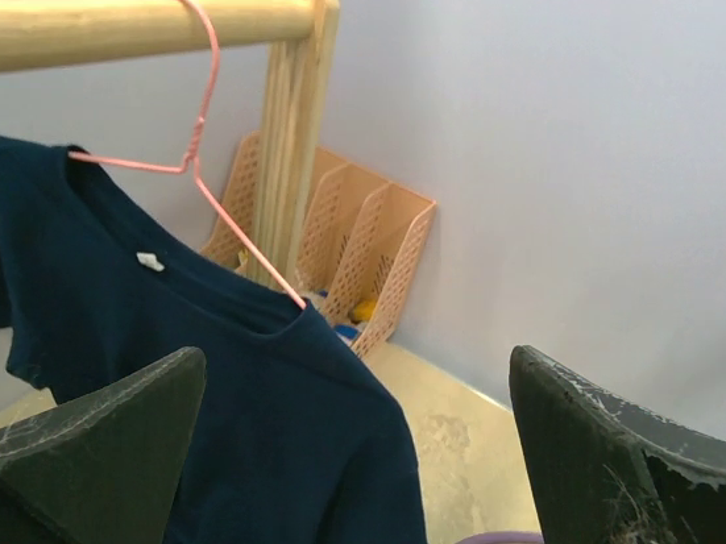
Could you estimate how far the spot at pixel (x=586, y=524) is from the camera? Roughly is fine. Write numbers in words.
ninety-two millimetres
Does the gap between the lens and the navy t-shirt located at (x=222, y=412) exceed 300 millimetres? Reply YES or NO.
YES
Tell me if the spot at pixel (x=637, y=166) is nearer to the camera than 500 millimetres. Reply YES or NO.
NO
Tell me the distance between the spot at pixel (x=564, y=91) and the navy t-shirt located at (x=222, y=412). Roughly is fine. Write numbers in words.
five hundred fifty-three millimetres
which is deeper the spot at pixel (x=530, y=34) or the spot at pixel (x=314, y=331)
the spot at pixel (x=530, y=34)
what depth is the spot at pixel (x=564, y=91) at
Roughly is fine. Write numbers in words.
six hundred forty-one millimetres
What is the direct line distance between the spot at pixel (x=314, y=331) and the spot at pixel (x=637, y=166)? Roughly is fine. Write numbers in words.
five hundred ten millimetres
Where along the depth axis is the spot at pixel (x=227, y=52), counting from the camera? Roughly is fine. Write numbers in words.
seven hundred forty-three millimetres
